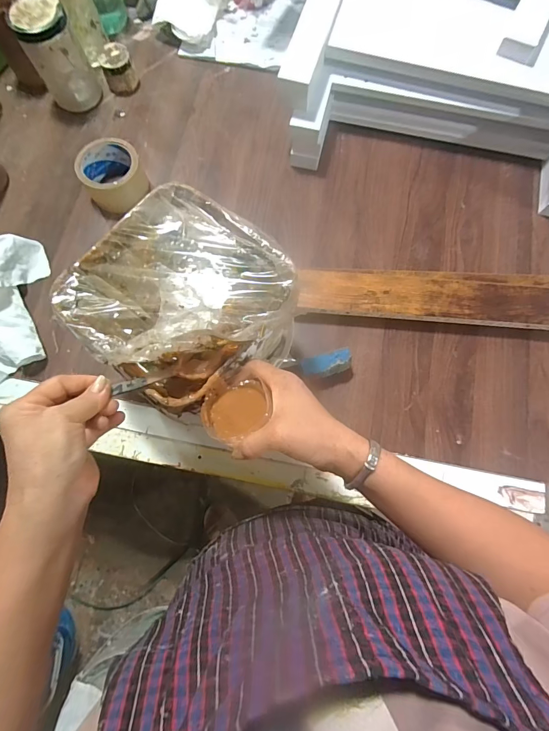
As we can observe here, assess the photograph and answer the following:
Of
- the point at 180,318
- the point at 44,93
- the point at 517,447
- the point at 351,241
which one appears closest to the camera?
the point at 180,318

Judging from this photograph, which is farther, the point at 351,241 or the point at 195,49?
the point at 195,49

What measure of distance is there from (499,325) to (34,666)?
62.5cm

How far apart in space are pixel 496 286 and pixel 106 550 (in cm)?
140.6

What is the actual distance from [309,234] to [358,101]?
24.2 cm

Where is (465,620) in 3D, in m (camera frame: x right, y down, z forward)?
(0.107, 0.142, 0.210)

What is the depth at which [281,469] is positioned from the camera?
518 mm

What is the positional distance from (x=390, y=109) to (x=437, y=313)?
1.216ft

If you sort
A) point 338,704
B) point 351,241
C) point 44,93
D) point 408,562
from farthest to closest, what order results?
point 44,93
point 351,241
point 408,562
point 338,704

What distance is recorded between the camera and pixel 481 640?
0.654ft

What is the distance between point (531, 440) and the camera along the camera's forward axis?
1.724 feet

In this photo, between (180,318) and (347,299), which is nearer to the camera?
(180,318)

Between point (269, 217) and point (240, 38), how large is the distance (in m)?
0.396

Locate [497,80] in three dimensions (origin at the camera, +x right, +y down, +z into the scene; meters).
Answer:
(0.331, -0.424, 0.560)

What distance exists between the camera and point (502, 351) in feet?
1.831

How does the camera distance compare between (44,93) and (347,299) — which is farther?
(44,93)

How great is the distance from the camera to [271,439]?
31.8 centimetres

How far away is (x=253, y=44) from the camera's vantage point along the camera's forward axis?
2.358ft

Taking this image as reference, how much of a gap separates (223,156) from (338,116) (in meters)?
0.208

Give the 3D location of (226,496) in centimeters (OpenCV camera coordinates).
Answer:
(-17.3, 47.6, 136.9)

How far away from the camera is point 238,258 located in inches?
15.52

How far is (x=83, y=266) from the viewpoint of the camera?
15.38 inches

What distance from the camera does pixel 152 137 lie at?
65.9 centimetres
